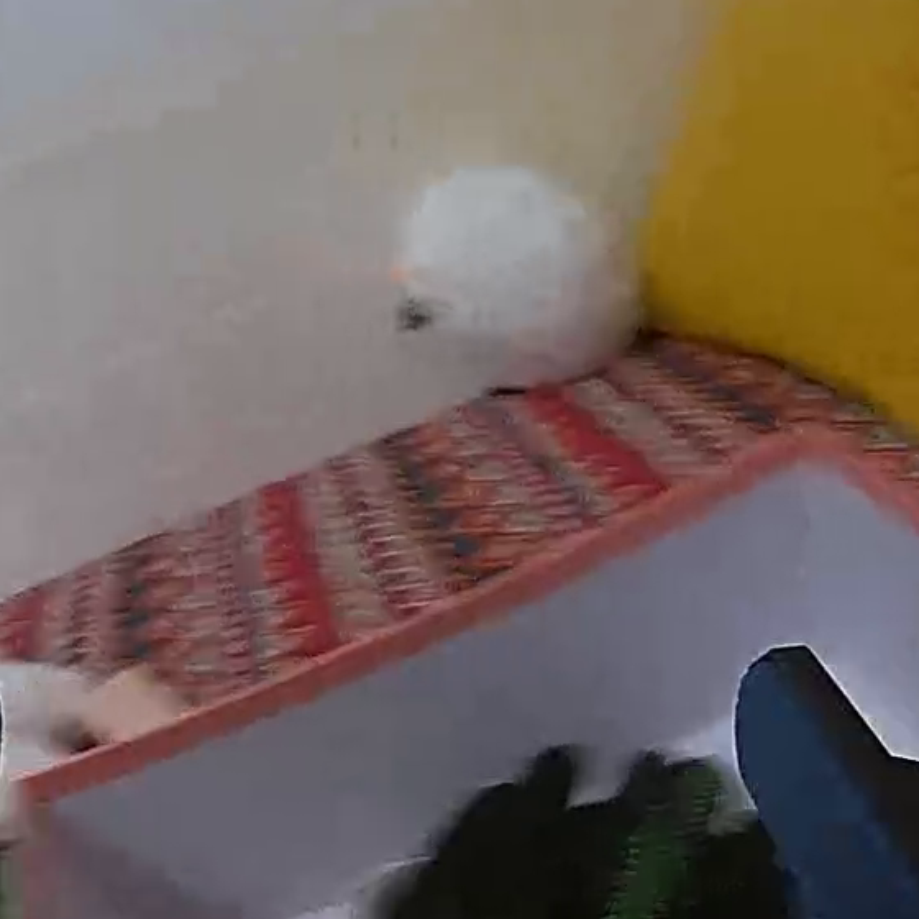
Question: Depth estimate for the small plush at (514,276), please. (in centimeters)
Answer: 74.3 centimeters from the camera.

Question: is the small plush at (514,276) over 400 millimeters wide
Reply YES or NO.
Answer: NO

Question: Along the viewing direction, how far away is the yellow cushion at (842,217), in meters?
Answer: Estimated at 0.610 meters.

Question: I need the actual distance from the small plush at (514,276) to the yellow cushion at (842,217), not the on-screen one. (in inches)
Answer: Roughly 9.6 inches in a straight line.

